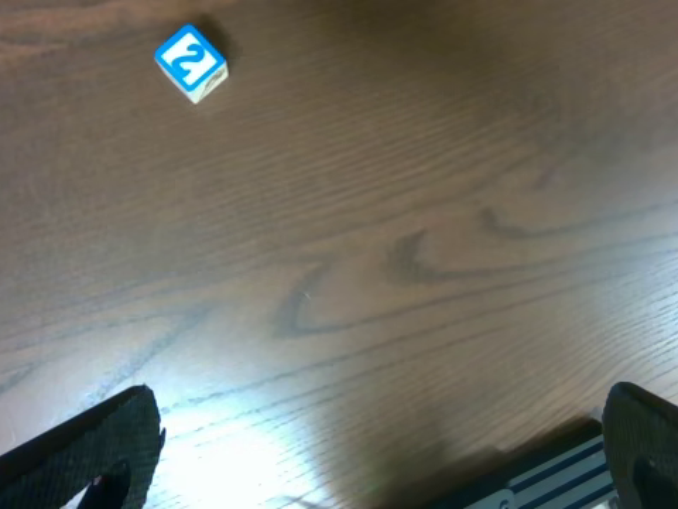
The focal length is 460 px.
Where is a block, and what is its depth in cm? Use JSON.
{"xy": [191, 62], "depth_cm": 26.7}
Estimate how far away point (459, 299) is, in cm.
35.6
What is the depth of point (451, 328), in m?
0.356
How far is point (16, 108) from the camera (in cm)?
27.4
